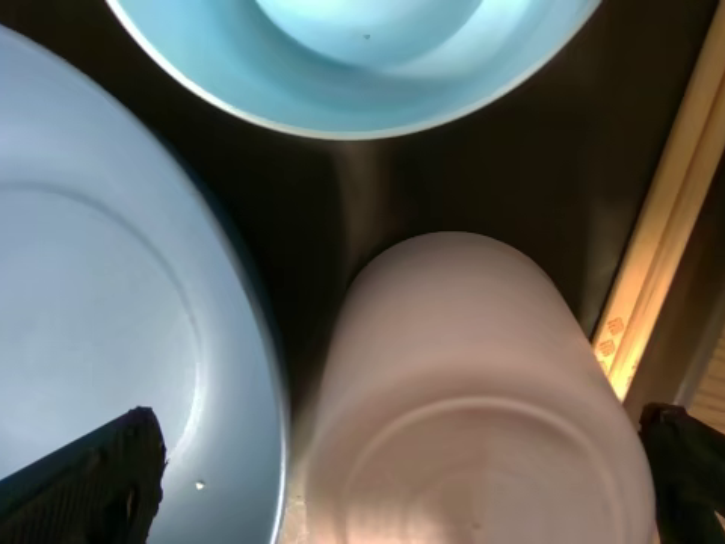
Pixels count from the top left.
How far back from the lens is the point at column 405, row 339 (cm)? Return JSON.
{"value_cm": 8.8}
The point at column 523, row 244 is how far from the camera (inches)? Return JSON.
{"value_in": 5.9}
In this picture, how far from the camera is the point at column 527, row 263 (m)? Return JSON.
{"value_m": 0.141}
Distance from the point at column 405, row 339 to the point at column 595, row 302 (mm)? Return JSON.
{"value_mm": 91}
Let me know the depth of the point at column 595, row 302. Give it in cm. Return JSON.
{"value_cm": 15.1}
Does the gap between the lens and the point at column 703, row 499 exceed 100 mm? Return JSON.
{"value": false}
